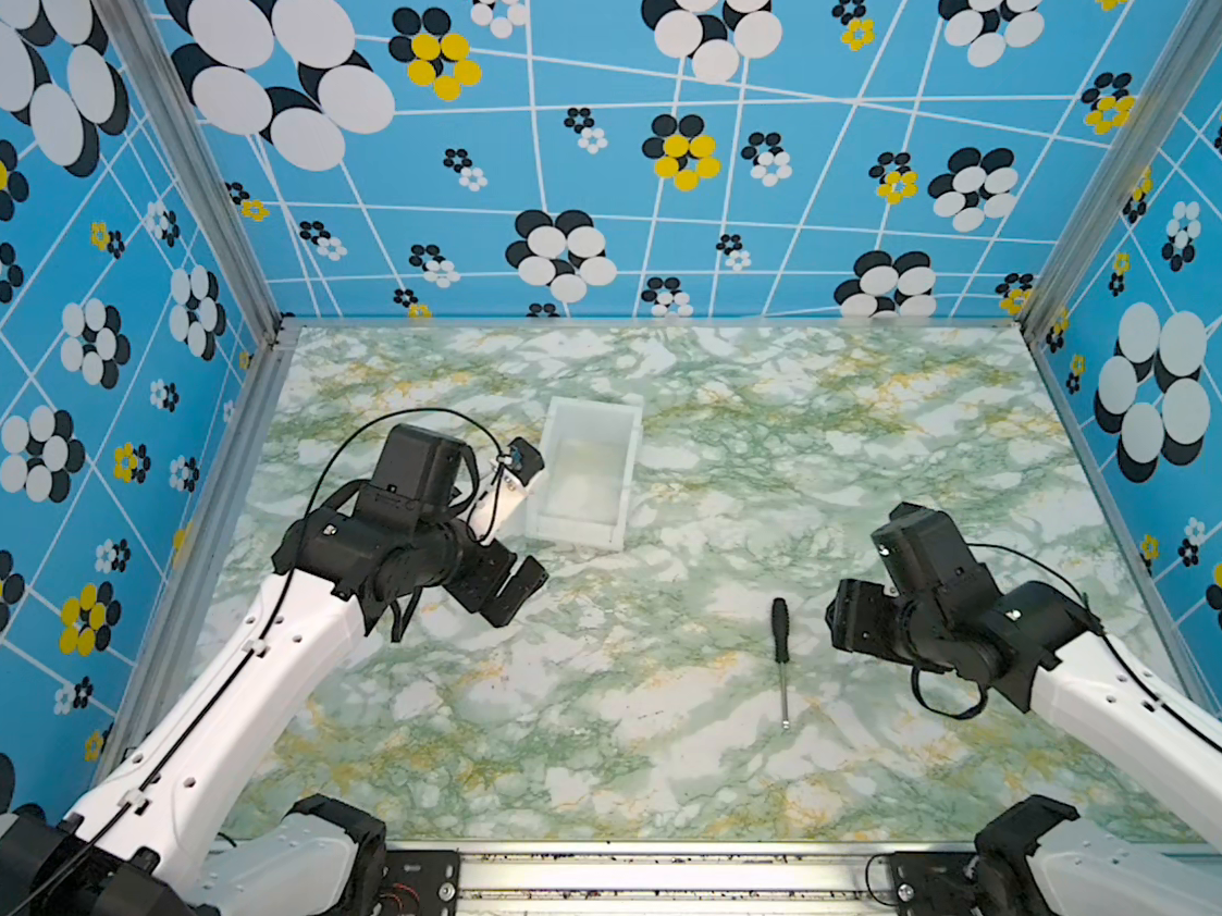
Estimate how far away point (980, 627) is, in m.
0.577
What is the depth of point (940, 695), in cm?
86.8
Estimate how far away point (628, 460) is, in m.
0.975
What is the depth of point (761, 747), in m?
0.837
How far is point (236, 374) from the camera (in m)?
1.193
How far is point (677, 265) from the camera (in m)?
1.195
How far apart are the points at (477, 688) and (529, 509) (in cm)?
20.7
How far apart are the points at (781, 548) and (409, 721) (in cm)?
47.4
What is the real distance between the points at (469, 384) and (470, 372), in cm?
2.5
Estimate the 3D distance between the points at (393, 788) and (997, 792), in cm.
61.2
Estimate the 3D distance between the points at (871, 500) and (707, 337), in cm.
34.4
